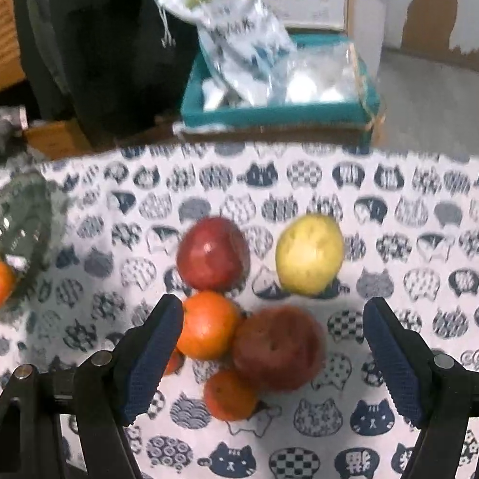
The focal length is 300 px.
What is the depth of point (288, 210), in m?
0.332
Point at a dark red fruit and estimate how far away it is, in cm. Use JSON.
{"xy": [279, 355], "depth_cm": 20.0}
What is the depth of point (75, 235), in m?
0.308
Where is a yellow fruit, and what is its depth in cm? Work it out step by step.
Position in the image: (308, 253)
Edge pixels: (309, 214), (309, 296)
Span in the image = 296 - 214 = 82 px
Actual span: about 7.4 cm
Depth = focal length * actual span / span in the image = 300 * 7.4 / 82 = 27.1 cm
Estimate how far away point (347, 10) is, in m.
0.546
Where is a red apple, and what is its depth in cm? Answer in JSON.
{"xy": [213, 253], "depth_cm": 24.6}
